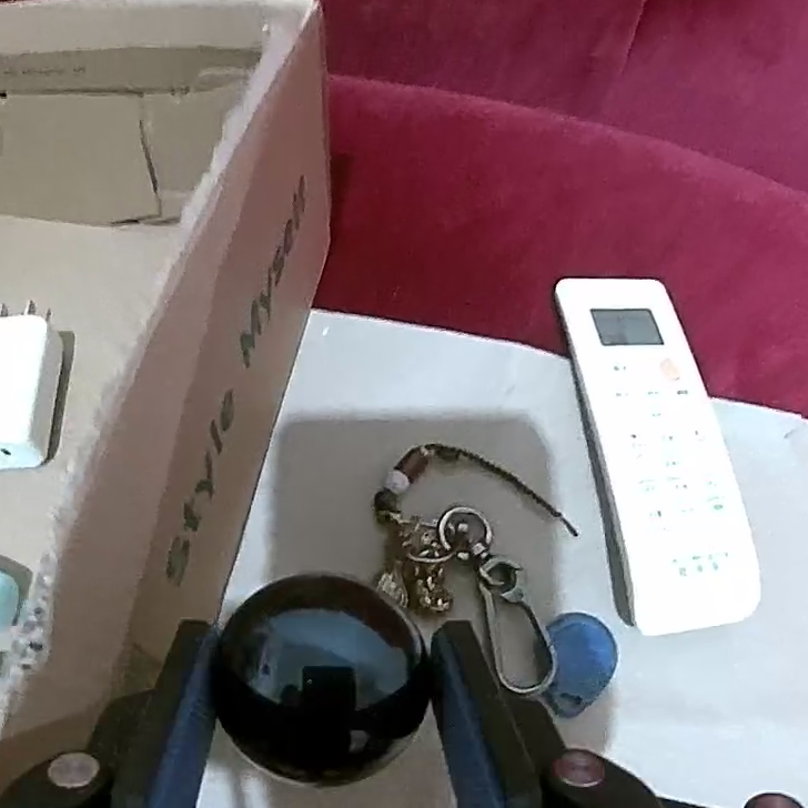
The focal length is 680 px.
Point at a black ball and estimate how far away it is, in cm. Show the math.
Position in the image: (324, 677)
Opposite edges: (234, 615), (404, 744)
Size in the image = √((404 - 234)² + (744 - 615)²) = 213 px
Real size ≈ 3.6 cm
Depth = focal length · real size / size in the image = 680 · 3.6 / 213 = 11.5 cm
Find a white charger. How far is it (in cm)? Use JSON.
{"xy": [3, 367], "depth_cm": 22.3}
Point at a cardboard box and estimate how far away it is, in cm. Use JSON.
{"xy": [120, 162], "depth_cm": 24.8}
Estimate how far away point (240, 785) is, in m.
0.193
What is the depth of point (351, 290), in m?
0.263
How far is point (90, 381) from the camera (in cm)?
25.0
